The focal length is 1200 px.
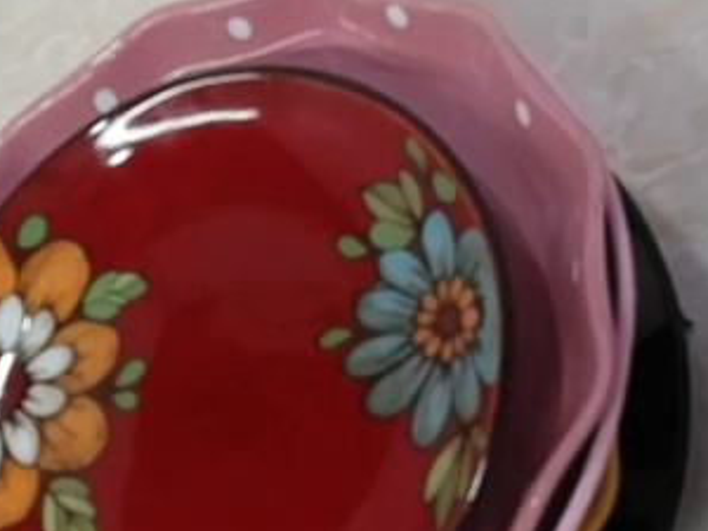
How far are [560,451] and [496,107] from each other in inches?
3.26

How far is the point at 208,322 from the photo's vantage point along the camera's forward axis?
27.9 centimetres

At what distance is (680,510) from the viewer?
0.278 metres

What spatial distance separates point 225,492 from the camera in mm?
258

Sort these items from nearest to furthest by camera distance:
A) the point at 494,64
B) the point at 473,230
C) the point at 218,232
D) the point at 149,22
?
1. the point at 473,230
2. the point at 494,64
3. the point at 218,232
4. the point at 149,22

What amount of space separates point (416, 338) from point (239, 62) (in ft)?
0.345

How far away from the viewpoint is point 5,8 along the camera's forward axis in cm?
46.5

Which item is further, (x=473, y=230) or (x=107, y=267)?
(x=107, y=267)

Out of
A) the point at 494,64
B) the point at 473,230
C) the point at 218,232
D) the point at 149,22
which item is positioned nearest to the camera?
the point at 473,230

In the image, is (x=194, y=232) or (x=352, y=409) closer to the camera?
(x=352, y=409)

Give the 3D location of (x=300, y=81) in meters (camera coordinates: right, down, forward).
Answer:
(-0.012, -0.043, 0.278)

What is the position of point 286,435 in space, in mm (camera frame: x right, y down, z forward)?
(-15, 37, 257)

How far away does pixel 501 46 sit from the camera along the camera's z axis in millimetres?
266

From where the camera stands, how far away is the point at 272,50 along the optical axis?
0.312 metres

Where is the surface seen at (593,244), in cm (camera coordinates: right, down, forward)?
(4.7, -0.4, 23.5)

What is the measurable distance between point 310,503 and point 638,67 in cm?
16.7

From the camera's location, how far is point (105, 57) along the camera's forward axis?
0.325m

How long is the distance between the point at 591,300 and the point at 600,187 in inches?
0.98

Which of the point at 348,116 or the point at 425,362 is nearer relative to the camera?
the point at 425,362

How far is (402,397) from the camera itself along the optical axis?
0.246 m

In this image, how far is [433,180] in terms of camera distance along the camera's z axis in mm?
256

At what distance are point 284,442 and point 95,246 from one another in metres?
0.079

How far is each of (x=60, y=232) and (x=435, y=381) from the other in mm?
114
